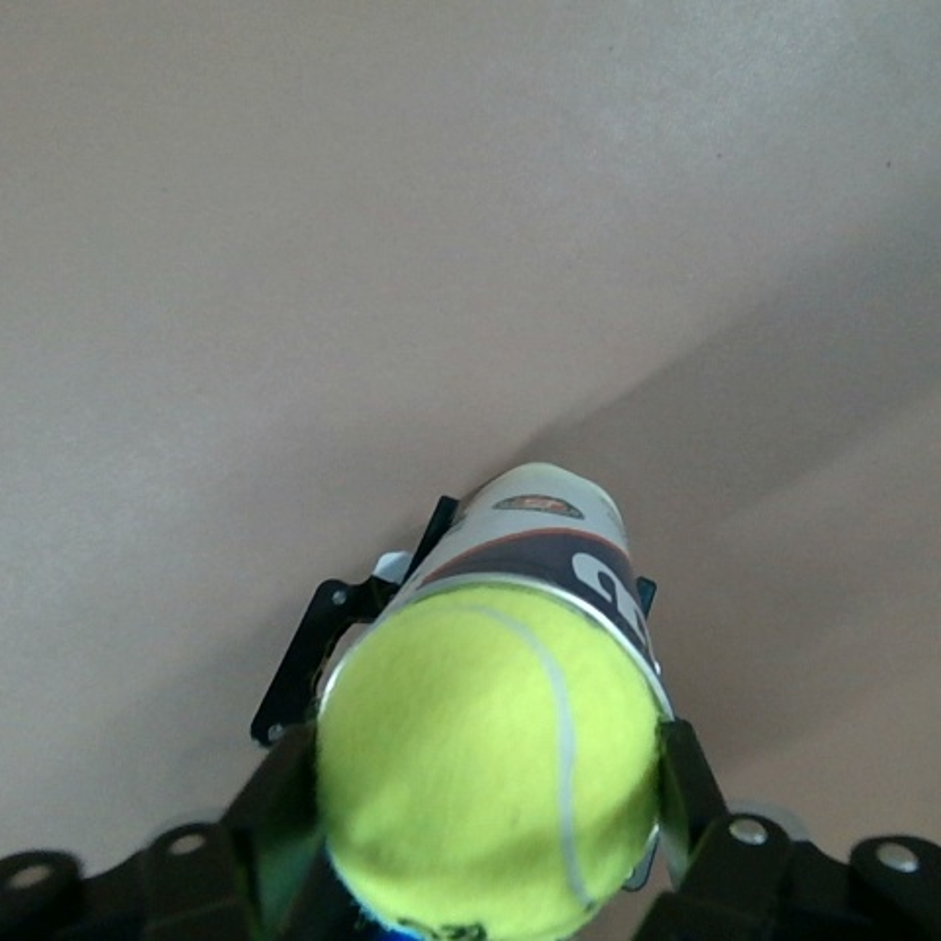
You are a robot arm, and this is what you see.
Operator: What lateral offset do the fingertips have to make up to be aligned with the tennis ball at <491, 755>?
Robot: 2 millimetres to the right
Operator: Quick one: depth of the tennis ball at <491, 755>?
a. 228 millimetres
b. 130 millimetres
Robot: b. 130 millimetres
